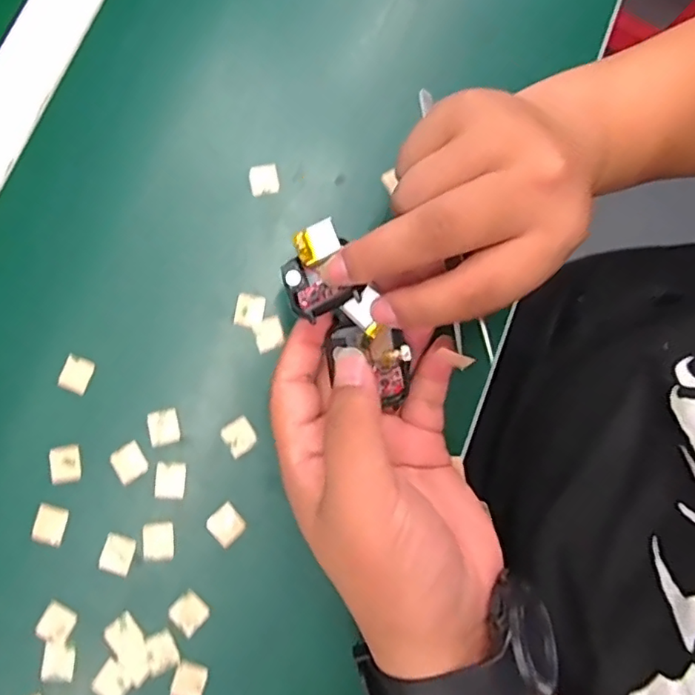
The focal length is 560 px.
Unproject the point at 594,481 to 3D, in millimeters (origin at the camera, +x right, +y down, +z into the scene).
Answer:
(122, 65, 318)

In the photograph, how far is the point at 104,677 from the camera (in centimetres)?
28.9

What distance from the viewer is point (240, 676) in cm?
30.1

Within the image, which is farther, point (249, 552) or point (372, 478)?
point (249, 552)

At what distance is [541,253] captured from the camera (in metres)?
0.228

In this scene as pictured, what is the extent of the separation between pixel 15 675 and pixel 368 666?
0.591ft

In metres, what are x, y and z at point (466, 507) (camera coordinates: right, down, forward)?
(0.051, 0.070, 0.274)

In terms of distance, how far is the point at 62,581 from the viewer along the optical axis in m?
0.287

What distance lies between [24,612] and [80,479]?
69mm

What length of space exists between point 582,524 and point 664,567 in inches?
1.56

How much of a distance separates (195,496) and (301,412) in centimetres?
8.8

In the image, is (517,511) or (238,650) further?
(517,511)

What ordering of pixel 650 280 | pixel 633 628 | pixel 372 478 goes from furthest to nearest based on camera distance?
pixel 650 280, pixel 633 628, pixel 372 478

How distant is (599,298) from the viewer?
17.23 inches

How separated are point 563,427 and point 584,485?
4.1 centimetres

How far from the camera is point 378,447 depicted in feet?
0.759

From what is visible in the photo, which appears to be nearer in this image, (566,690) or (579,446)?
(566,690)

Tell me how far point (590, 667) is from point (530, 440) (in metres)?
0.120

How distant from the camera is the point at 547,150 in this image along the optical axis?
22.8 centimetres

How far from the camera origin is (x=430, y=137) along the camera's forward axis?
0.238 metres

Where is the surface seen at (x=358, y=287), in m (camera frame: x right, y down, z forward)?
(0.004, -0.028, 0.249)

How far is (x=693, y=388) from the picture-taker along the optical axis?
0.278 meters

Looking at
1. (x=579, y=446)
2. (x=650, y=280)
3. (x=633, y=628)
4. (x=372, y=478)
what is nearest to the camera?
(x=372, y=478)
